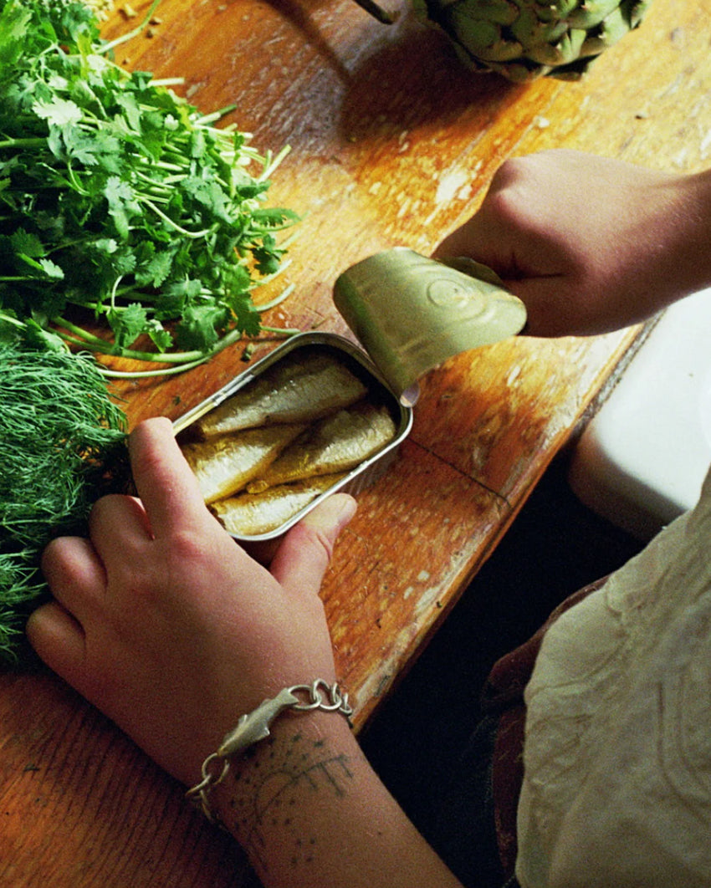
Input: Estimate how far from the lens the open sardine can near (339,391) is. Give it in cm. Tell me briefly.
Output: Close to 56.9 cm.
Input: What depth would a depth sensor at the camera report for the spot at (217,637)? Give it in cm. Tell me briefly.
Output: Around 48.9 cm.
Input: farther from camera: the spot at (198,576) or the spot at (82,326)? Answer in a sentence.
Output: The spot at (82,326) is further away.
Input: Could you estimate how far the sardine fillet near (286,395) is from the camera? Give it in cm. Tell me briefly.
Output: 56.5 cm from the camera.
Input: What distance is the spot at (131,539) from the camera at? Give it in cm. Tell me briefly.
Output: Maybe 51.3 cm.
